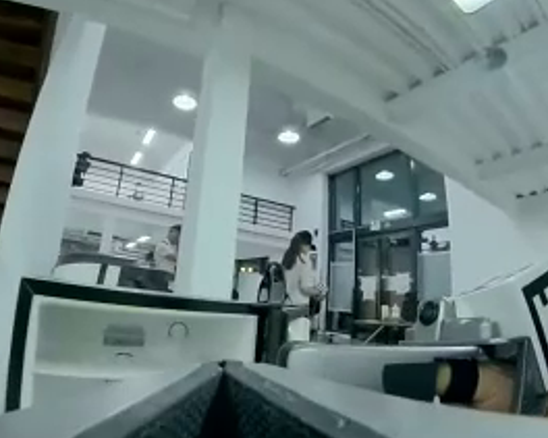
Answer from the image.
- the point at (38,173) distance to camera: 125cm
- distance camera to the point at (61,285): 38cm
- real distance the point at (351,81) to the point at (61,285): 253cm
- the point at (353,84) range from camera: 242cm
